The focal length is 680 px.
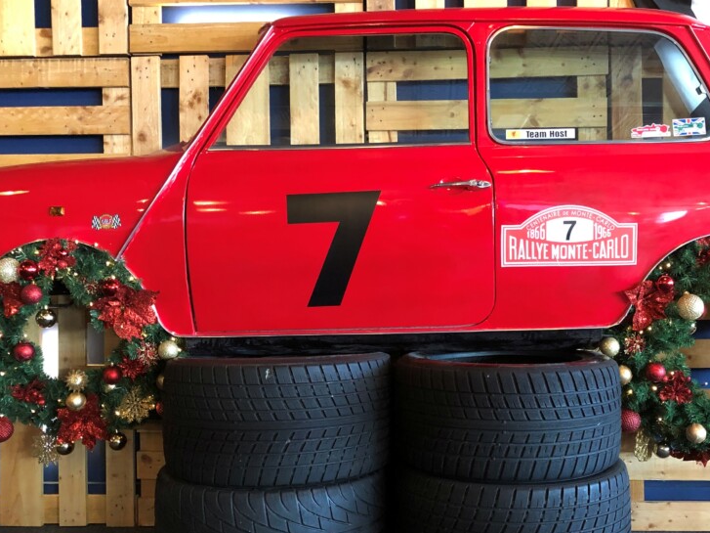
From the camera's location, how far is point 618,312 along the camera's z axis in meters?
2.23

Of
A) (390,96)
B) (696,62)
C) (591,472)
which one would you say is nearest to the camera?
(591,472)

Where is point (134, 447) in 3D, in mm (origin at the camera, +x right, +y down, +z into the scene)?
(-904, 744, 2820)

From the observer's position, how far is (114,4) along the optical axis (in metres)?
3.03

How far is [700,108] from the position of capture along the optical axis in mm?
2333

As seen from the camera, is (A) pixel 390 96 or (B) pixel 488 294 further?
(A) pixel 390 96

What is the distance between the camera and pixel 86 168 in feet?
7.97

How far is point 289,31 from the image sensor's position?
2424 millimetres

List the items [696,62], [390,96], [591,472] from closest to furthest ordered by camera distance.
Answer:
[591,472] → [696,62] → [390,96]

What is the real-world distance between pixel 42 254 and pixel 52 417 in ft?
1.93

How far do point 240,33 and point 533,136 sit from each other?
1.37m

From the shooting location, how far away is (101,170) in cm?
241

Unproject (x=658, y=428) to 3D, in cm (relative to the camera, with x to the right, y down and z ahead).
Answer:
(107, 57, 230)

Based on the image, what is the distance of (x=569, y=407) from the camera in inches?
75.9

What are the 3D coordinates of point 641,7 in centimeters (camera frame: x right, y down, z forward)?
(121, -110, 283)

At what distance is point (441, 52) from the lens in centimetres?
256

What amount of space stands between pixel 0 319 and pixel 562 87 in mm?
2145

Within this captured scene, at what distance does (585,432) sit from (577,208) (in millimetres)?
733

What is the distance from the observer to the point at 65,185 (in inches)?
93.8

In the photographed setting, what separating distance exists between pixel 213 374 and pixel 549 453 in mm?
1015

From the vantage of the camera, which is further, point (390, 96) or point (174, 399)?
point (390, 96)

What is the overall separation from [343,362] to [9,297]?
1180 millimetres

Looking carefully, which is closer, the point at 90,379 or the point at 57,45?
the point at 90,379
